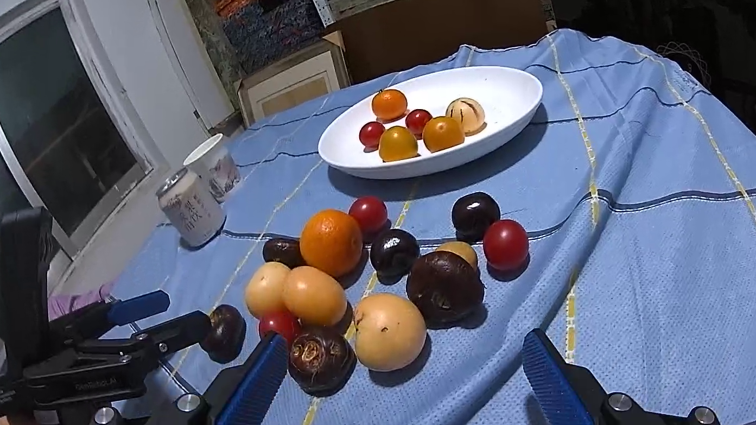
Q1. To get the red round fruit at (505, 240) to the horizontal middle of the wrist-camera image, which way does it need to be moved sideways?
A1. left

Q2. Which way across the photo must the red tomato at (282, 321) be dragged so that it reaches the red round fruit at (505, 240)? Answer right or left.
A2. right

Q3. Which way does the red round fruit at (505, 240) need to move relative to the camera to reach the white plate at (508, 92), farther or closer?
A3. farther

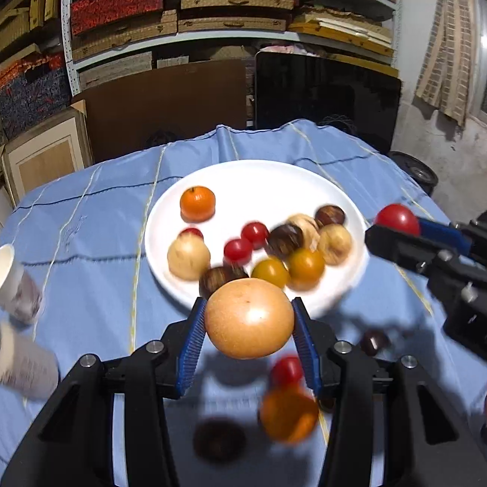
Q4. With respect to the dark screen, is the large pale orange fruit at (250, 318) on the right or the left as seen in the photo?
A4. left

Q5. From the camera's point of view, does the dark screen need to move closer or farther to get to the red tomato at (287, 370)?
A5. closer

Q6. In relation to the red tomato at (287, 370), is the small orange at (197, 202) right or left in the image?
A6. left

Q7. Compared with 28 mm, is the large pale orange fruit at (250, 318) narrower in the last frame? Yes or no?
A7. no

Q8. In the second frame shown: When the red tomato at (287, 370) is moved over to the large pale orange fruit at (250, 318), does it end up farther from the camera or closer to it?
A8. closer

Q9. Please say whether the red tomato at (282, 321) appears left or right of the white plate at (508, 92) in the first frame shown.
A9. left

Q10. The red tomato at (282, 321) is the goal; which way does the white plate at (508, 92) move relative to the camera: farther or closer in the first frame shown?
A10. closer

